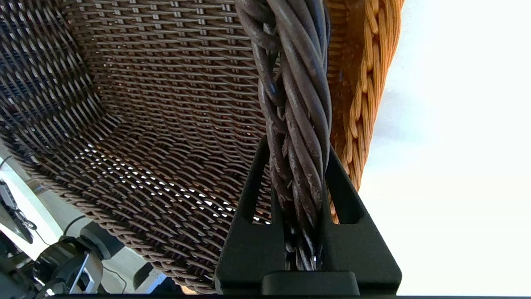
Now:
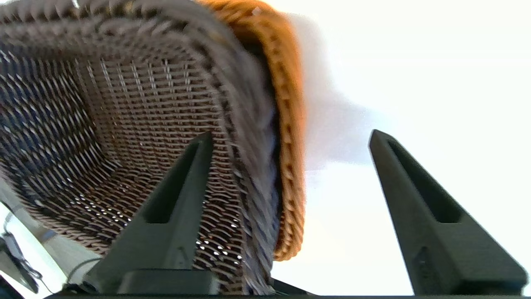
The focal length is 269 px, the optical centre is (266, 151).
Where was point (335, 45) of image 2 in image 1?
out of view
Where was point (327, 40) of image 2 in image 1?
out of view
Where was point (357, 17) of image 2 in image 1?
out of view
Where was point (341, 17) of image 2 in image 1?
out of view
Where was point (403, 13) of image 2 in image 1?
out of view
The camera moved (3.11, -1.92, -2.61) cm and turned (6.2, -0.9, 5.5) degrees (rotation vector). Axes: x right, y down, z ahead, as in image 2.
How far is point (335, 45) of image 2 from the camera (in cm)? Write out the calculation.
Same point in image 1: out of view, so can't triangulate
Depth ≈ 20.1 cm
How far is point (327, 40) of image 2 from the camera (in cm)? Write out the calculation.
Same point in image 1: out of view, so can't triangulate
Depth ≈ 20.2 cm
